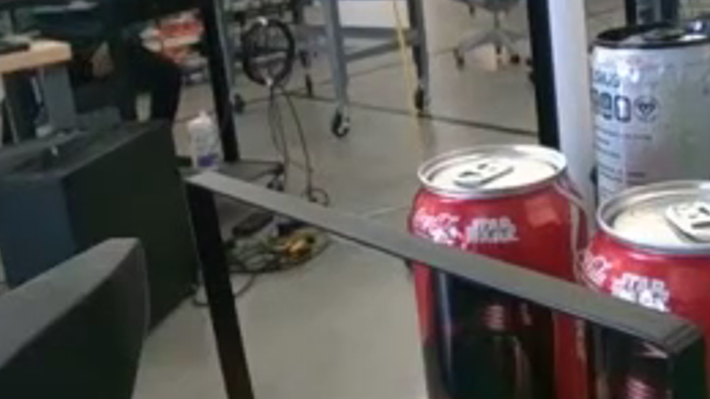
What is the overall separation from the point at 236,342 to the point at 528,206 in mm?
134

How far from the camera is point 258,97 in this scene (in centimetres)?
439.2

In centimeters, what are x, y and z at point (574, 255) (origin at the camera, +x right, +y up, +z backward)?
(7.7, -1.9, -31.3)

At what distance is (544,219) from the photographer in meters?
0.30

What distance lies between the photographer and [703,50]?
33.6 cm

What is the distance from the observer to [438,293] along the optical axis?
324 mm

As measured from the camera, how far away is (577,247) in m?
0.32

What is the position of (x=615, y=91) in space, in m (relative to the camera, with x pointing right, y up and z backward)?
(0.103, 0.043, -0.347)

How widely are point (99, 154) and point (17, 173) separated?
221 mm

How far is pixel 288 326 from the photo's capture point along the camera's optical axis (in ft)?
8.20

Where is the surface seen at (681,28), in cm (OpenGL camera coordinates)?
(13.2, 6.9, -35.1)

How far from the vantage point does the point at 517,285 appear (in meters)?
0.20

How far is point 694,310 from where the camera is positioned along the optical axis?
0.760ft

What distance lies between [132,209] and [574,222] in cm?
240.4

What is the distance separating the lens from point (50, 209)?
2354 mm
